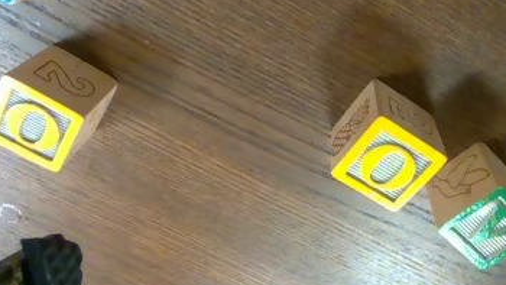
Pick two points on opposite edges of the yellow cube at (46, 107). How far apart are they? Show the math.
Physical span ≈ 4.1 cm
Opposite edges: (21, 155), (73, 56)
Apparent span = √((73 - 21)² + (155 - 56)²) = 112 px
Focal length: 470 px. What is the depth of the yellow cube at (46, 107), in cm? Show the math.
Depth = focal length · physical span / apparent span = 470 · 4.1 / 112 = 17.2 cm
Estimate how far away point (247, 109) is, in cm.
19.3
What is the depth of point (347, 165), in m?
0.165
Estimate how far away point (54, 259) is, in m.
0.082
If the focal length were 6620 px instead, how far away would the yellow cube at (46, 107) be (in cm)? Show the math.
Depth = focal length · physical span / apparent span = 6620 · 4.1 / 112 = 242.3 cm
